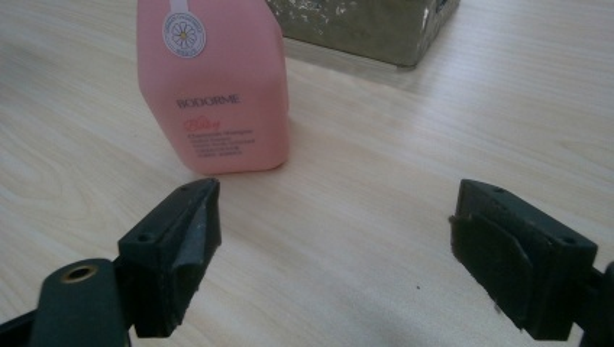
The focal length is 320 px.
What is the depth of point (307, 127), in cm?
22.3
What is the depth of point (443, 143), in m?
0.205
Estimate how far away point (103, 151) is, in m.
0.221
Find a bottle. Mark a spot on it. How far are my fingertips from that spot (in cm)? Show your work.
Where the fingertips would meet: at (331, 191), depth ≈ 11.2 cm
Bottle: at (212, 58), depth ≈ 13.5 cm
Forward = object depth - fingertip depth = 13.5 - 11.2 = 2.3 cm
Right of the fingertips ≈ -4.9 cm
Down from the fingertips ≈ -5.6 cm
Straight-line distance = sqrt(forward^2 + right^2 + down^2) = sqrt(2.3^2 + (-4.9)^2 + (-5.6)^2) = 7.8 cm
